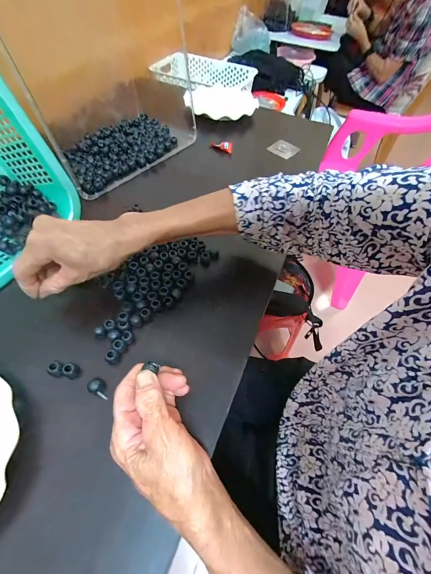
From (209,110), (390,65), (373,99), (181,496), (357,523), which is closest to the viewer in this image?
(181,496)

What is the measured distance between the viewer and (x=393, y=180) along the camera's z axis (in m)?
0.224

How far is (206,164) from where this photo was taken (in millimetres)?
588

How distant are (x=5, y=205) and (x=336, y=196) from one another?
451mm

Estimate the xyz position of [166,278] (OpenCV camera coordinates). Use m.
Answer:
(-0.068, -0.012, 0.352)

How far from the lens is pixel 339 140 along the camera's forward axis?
1121 mm

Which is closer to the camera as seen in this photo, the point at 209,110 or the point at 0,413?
the point at 0,413

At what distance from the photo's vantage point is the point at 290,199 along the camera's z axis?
286 mm

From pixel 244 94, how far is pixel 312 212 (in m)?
0.635

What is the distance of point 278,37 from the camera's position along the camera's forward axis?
128.7 centimetres

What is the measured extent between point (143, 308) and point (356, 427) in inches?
10.90

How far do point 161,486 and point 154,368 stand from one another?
0.087m

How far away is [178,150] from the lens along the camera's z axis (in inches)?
21.54

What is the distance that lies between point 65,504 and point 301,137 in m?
1.132

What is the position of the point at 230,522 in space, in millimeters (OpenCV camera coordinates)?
(12, 192, 202)

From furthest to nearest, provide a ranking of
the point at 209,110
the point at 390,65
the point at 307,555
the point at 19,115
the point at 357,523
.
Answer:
the point at 390,65 > the point at 209,110 > the point at 19,115 > the point at 307,555 > the point at 357,523

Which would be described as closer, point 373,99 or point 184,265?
point 184,265

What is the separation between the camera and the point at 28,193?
1.283ft

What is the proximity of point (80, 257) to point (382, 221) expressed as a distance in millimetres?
297

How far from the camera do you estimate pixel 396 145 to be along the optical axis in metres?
1.008

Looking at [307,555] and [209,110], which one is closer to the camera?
[307,555]

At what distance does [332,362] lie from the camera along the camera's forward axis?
0.993ft

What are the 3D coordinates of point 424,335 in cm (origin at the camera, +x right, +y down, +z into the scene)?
(19.1, 4.5, 22.4)
